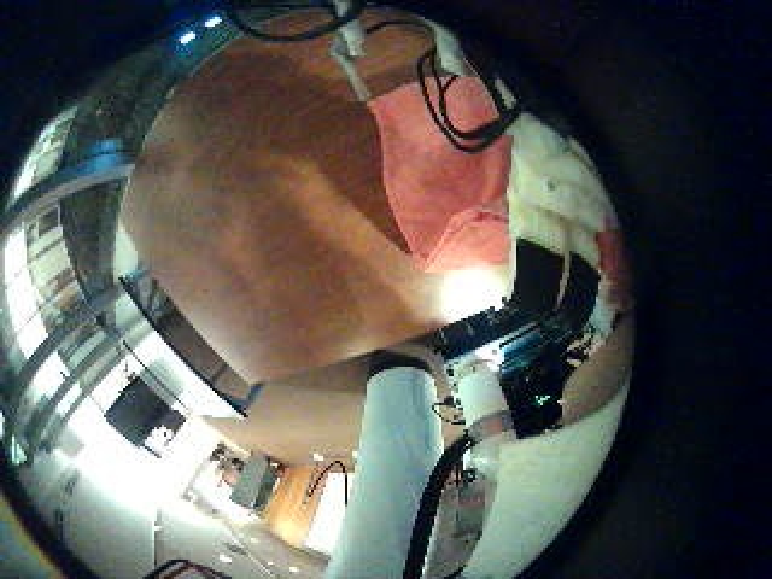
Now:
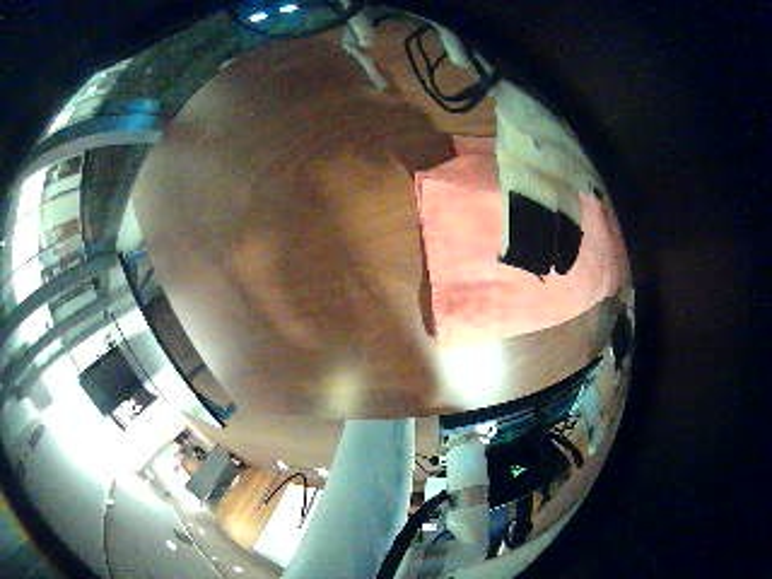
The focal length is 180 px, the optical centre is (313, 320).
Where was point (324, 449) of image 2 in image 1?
[353, 429]
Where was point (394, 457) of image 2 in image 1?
[418, 418]
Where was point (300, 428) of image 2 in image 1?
[326, 414]
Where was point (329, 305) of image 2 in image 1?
[290, 252]
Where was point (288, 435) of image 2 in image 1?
[317, 424]
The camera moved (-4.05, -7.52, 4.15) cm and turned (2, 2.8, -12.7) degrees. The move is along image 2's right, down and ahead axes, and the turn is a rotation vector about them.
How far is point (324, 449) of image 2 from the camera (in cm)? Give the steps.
Match in image 1: (353, 429)
Lens distortion: too large to triangulate
Depth ≈ 200.3 cm
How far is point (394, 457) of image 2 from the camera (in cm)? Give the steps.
Match in image 1: (418, 418)
Lens distortion: too large to triangulate
Depth ≈ 77.9 cm
